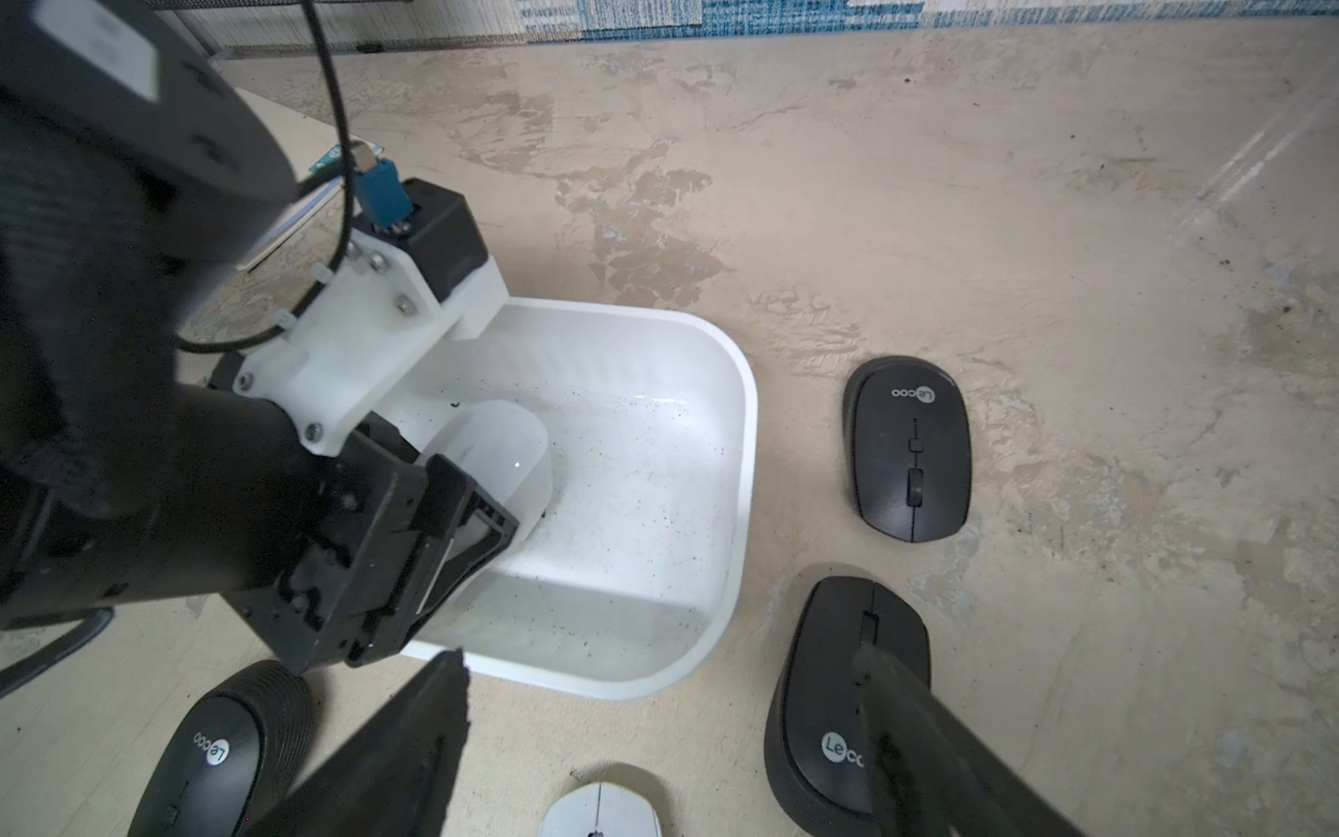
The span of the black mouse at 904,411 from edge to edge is 0.060 metres.
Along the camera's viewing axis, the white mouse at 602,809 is 0.205 metres out.
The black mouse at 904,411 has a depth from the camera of 0.246 metres.
